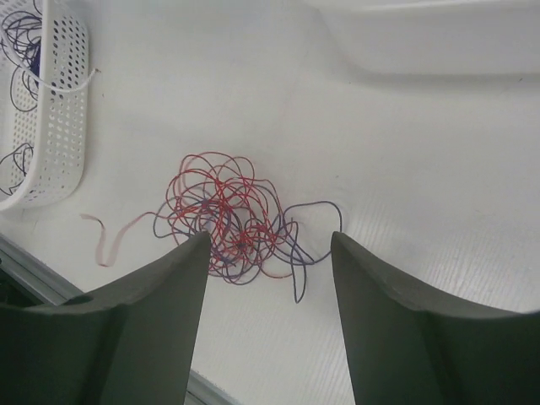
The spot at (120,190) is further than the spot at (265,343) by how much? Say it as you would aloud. Eleven centimetres
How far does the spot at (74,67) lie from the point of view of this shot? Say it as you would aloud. Forty-seven centimetres
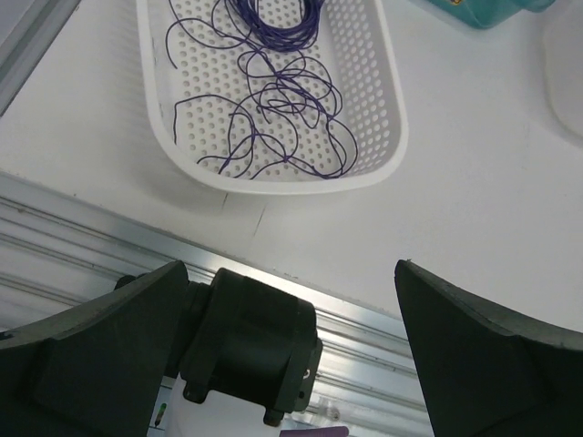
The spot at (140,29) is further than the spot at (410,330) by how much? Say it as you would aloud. Fifteen centimetres
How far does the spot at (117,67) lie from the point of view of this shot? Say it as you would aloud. Thirty-six centimetres
